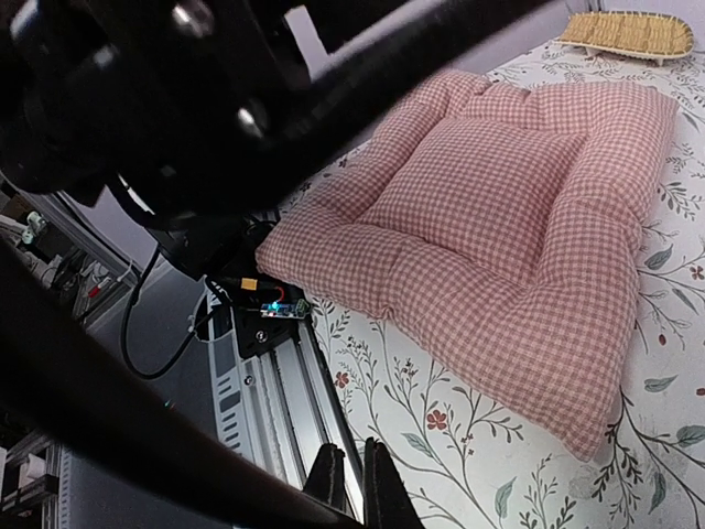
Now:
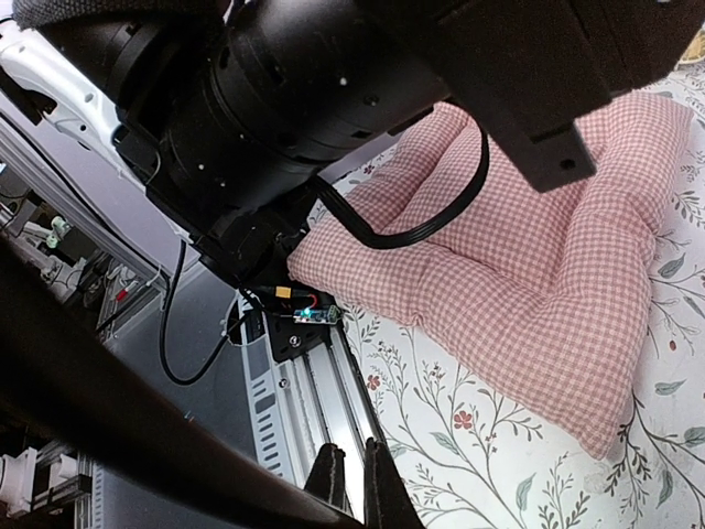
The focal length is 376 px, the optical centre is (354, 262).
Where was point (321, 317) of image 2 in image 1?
[288, 312]
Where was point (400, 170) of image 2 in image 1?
[374, 160]
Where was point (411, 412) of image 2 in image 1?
[381, 412]
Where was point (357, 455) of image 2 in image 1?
hidden
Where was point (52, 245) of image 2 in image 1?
[27, 240]
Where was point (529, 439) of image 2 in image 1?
[508, 440]
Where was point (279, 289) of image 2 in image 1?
[244, 280]
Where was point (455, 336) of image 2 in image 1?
[427, 329]
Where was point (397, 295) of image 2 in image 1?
[366, 287]
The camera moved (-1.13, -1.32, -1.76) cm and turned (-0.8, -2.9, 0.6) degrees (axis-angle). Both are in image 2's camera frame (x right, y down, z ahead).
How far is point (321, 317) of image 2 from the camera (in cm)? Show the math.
Match in image 1: (288, 312)
Lens distortion: small
With the camera's turn undone = (288, 312) rotated by (0.8, 2.9, -0.6) degrees = (308, 307)
Disparity in x = 308 - 321 = -13 px
Pixels from centre = 308 - 354 = -46 px
Depth = (focal length · move right - pixels from centre · move ahead) / disparity = (376 · (-1.13) - (-46) · (-1.76)) / (-13) = (-424.88 - 80.96) / (-13) = -505.84 / (-13) = 38.9 cm
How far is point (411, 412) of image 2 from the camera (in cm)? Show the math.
Match in image 1: (381, 412)
Lens distortion: too large to triangulate
Depth ≈ 29.5 cm
